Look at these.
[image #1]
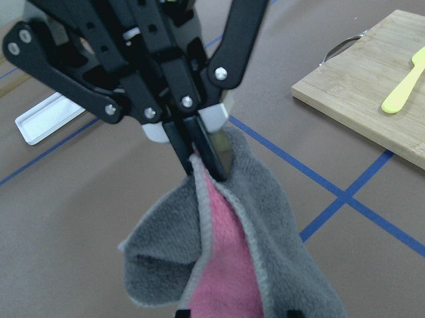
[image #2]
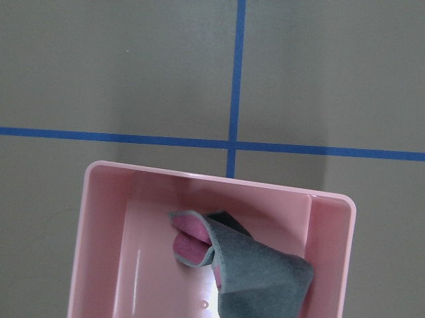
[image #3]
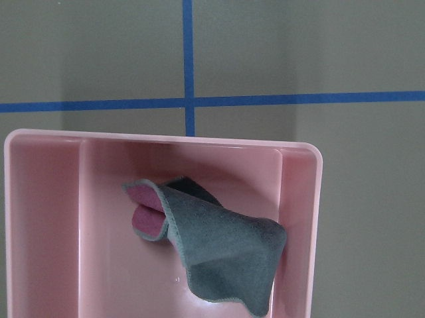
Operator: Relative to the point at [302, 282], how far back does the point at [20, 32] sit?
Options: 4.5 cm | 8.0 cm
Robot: 8.0 cm
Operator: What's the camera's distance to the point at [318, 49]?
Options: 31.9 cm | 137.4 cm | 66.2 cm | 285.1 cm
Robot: 31.9 cm
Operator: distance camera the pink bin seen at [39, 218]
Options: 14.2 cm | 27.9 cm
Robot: 27.9 cm
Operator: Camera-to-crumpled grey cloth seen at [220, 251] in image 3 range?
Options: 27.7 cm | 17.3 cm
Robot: 27.7 cm
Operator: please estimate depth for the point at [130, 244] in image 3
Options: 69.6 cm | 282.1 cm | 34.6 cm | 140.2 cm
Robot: 34.6 cm
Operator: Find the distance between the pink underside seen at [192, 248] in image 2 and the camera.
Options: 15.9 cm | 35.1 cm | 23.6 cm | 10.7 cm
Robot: 35.1 cm
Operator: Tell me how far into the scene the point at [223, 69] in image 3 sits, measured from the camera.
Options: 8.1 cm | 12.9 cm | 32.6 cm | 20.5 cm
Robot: 32.6 cm
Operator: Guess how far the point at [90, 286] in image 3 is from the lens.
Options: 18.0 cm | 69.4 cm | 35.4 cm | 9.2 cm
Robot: 35.4 cm
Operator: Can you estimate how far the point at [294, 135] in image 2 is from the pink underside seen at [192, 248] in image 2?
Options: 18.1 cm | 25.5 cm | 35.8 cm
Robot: 18.1 cm
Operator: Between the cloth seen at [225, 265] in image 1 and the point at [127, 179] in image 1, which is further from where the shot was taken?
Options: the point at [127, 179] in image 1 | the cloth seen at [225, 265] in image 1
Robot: the point at [127, 179] in image 1
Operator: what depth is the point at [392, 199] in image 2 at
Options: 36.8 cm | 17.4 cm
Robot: 36.8 cm
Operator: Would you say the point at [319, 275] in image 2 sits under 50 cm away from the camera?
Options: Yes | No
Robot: Yes
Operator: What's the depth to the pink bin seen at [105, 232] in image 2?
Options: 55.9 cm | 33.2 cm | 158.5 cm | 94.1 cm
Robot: 33.2 cm
